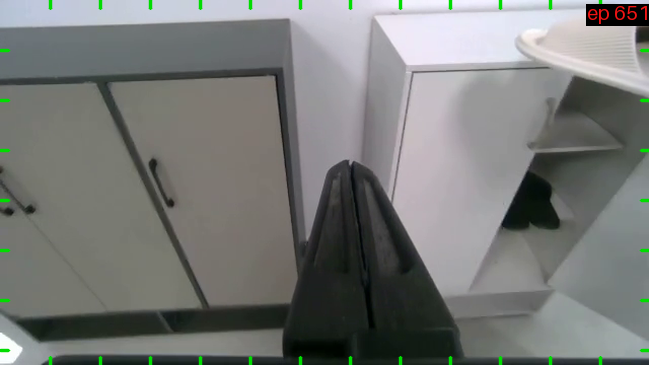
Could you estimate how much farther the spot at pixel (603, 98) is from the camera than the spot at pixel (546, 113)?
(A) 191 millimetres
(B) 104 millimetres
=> A
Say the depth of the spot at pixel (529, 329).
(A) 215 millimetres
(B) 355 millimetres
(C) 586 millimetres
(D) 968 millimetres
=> D
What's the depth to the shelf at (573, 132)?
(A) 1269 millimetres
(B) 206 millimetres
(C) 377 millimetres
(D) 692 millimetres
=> D
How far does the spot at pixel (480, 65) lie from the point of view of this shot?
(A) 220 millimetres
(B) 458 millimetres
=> B
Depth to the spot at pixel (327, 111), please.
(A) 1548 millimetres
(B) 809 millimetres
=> B
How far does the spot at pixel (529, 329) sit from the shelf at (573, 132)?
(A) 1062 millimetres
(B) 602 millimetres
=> B
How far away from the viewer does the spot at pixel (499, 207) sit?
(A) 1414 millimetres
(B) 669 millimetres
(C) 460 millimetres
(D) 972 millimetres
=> B
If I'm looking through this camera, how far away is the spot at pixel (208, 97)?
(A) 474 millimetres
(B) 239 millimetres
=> A
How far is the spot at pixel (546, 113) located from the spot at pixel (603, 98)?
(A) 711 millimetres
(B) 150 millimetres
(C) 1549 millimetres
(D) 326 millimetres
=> D
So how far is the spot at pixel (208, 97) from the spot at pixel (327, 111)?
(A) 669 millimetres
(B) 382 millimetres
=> B
